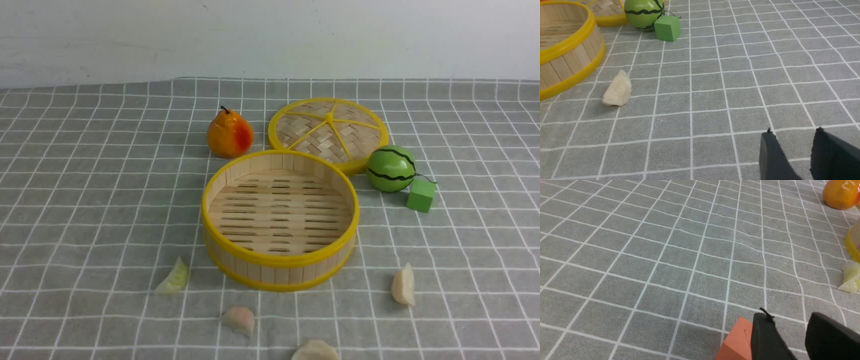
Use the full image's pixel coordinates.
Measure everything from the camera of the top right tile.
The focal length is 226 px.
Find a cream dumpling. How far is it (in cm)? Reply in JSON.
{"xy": [616, 90], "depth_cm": 30.7}
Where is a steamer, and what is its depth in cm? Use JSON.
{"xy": [570, 52], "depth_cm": 32.9}
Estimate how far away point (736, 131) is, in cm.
27.0
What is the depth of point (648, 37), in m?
0.450
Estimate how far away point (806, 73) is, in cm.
34.2
